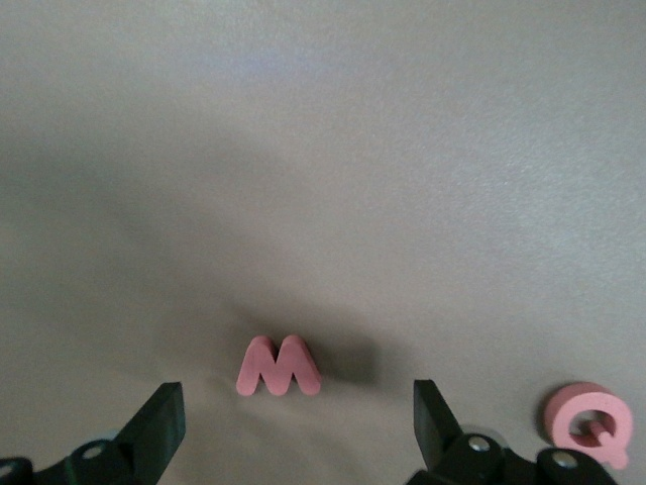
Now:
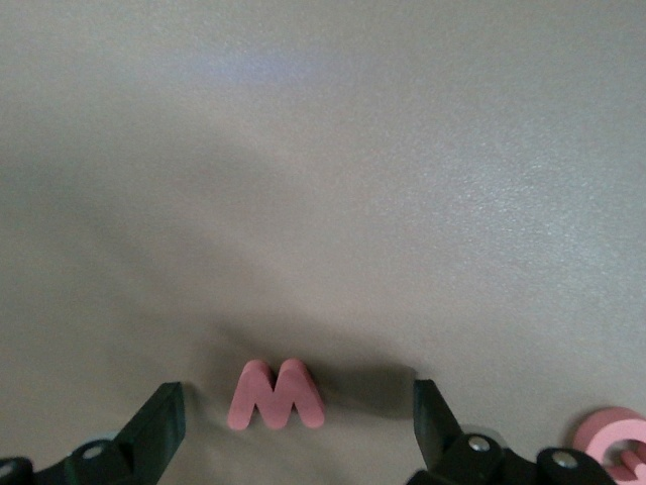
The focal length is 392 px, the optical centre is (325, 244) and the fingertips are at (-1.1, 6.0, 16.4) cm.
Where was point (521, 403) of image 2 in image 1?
[497, 378]
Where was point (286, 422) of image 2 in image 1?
[286, 390]
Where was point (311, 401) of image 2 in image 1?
[308, 372]
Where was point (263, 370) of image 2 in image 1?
[267, 344]
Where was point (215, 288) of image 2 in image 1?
[224, 273]
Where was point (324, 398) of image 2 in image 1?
[320, 369]
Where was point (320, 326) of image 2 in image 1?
[317, 307]
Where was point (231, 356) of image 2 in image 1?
[239, 331]
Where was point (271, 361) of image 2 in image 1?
[274, 336]
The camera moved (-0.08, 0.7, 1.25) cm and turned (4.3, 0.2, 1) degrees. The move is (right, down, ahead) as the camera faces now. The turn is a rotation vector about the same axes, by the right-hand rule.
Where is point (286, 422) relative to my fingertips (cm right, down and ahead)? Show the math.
In image 1: (286, 390)
Lens distortion: small
Corrected for the turn = (286, 390) rotated by (-4.3, -0.2, -1) degrees = (286, 425)
Parallax in y = 425 - 422 = 3 px, too small to triangulate
Estimated depth ≈ 14.4 cm
Right of the camera = (x - centre x) × depth / focal length = (286 - 325) × 14.4 / 392 = -1.4 cm
Down from the camera = (y - centre y) × depth / focal length = (422 - 244) × 14.4 / 392 = 6.5 cm
From the fingertips = (right, down, depth) - fingertips = (-1.4, 6.5, 14.4) - (-1.1, 6.0, 16.4) = (-0.3, 0.5, -2.0) cm
Would the fingertips close on that exact spot? yes
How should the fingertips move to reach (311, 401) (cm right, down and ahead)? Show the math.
In image 1: (308, 372)
Lens distortion: small
Corrected for the turn = (308, 372) rotated by (-4.3, -0.2, -1) degrees = (309, 406)
Parallax in y = 406 - 401 = 5 px, too small to triangulate
Estimated depth ≈ 14.4 cm
Right of the camera = (x - centre x) × depth / focal length = (311 - 325) × 14.4 / 392 = -0.5 cm
Down from the camera = (y - centre y) × depth / focal length = (401 - 244) × 14.4 / 392 = 5.8 cm
From the fingertips = (right, down, depth) - fingertips = (-0.5, 5.8, 14.4) - (-1.1, 6.0, 16.4) = (0.6, -0.2, -2.0) cm
Would the fingertips close on that exact spot? yes
